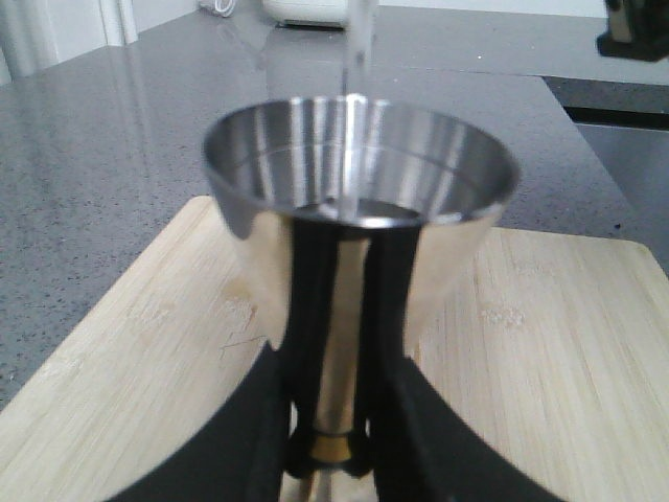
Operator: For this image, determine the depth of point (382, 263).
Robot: The camera sees point (382, 263) at a depth of 6 cm.
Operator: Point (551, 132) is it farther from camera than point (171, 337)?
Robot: yes
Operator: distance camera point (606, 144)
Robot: The depth of point (606, 144) is 71 cm.
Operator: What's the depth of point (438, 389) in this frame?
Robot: Looking through the camera, point (438, 389) is about 20 cm away.
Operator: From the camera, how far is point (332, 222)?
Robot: From the viewpoint of this photo, point (332, 222) is 6 cm away.
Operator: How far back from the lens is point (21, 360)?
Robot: The estimated depth of point (21, 360) from the camera is 23 cm.
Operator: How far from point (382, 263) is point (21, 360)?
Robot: Going straight from point (21, 360) to point (382, 263) covers 23 cm.
